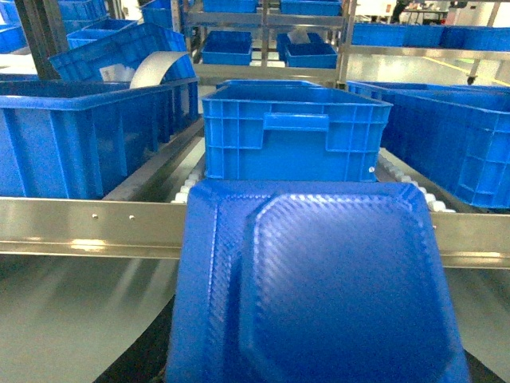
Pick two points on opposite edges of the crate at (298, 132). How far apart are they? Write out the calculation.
True span ~ 28.8 cm
Endpoints: (206, 131), (380, 134)
Apparent span = sqrt((380 - 206)**2 + (134 - 131)**2) = 174 px
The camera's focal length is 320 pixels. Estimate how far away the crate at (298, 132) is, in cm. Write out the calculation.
Distance from the camera = focal length * true span / apparent span = 320 * 28.8 / 174 = 53.0 cm
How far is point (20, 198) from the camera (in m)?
0.474
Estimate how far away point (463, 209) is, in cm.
58.8
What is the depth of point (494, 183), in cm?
53.7
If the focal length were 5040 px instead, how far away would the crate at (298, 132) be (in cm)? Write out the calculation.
Distance from the camera = focal length * true span / apparent span = 5040 * 28.8 / 174 = 834.2 cm
